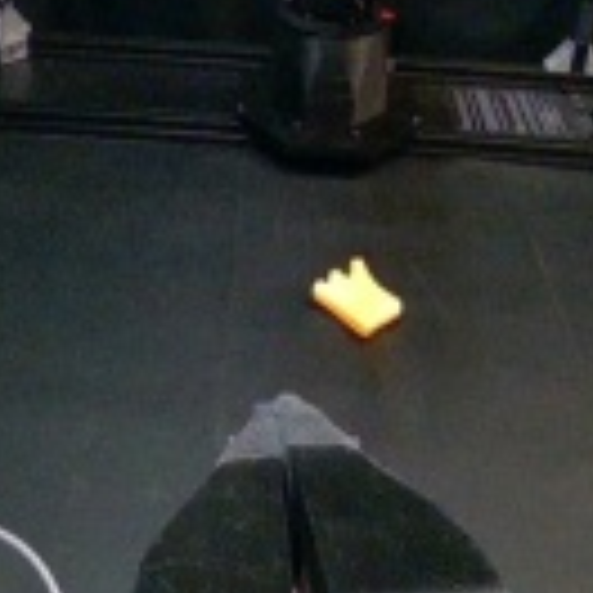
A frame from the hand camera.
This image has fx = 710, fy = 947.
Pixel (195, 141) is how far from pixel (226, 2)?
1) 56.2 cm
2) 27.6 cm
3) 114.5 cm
2

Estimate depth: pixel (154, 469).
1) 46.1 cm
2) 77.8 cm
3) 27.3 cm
1

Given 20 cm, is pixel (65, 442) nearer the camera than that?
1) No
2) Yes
1

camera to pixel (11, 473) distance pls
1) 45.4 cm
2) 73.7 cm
1

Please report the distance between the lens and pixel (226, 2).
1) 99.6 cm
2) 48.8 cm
1

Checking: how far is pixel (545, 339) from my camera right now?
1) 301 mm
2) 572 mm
2

